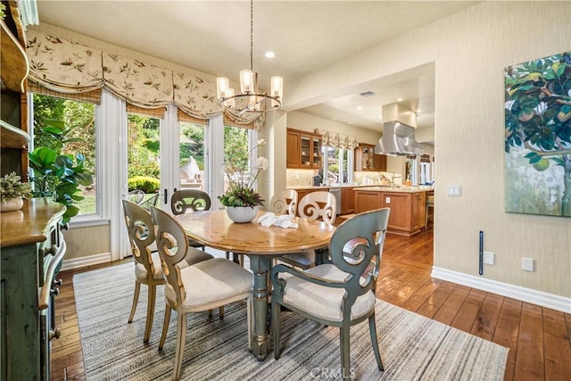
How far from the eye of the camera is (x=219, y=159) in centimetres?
452

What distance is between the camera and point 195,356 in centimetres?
165

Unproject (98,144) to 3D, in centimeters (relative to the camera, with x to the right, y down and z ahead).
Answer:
(-242, -60, 337)

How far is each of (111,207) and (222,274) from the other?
2653 millimetres

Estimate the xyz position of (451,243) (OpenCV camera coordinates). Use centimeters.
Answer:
(183, 58, 287)

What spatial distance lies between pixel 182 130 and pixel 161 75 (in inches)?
32.4

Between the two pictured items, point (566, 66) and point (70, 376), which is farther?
point (566, 66)

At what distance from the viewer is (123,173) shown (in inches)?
141

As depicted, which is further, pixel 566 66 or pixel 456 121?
pixel 456 121

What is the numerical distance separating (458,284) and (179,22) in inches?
165

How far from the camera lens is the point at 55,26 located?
2994 mm

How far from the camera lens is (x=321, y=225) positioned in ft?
6.83

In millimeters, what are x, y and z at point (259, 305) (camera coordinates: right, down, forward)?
(-160, 702, 1585)

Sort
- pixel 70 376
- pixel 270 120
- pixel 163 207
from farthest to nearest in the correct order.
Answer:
pixel 270 120, pixel 163 207, pixel 70 376

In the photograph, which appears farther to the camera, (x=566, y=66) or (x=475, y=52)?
(x=475, y=52)

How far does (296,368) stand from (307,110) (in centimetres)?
575

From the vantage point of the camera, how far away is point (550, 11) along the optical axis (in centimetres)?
222

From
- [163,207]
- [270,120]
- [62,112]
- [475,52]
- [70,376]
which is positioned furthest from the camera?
[270,120]

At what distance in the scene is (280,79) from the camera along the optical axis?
250cm

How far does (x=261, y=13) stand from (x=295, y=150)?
150 inches

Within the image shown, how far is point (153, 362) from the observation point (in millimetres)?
1593

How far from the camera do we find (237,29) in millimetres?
3041

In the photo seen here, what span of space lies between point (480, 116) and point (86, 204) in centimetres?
471
